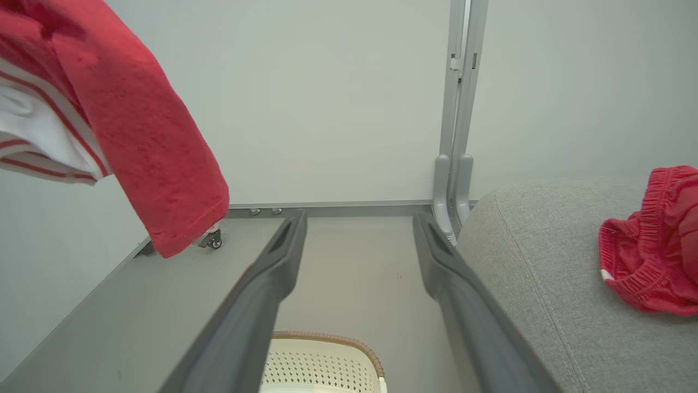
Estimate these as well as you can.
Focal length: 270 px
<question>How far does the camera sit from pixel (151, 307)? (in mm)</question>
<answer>Approximately 727 mm.</answer>
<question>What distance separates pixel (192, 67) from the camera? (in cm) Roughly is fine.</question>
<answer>That's 72 cm.</answer>
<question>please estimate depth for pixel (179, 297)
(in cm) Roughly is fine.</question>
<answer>75 cm from the camera.</answer>
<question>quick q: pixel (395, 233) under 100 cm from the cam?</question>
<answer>yes</answer>
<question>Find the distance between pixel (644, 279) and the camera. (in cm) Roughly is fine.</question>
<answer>Its depth is about 21 cm.</answer>
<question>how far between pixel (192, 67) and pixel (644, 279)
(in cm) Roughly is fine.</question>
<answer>Looks like 95 cm.</answer>
